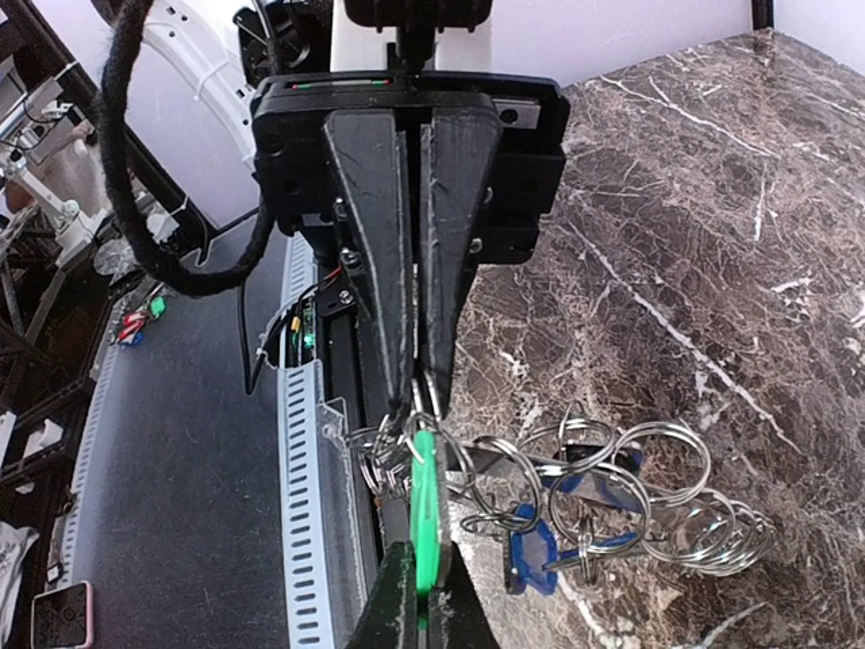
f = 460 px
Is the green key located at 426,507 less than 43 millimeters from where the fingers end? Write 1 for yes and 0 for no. 1
